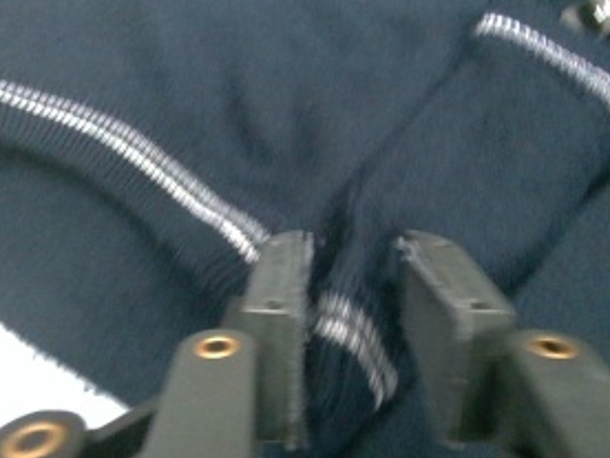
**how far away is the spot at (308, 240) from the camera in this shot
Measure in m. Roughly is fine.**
around 0.11 m

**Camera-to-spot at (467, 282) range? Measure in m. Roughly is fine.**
around 0.08 m

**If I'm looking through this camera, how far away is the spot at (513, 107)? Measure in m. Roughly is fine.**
around 0.16 m

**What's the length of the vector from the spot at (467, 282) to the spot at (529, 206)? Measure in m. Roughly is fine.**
around 0.06 m

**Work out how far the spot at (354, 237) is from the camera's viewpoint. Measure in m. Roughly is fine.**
around 0.12 m

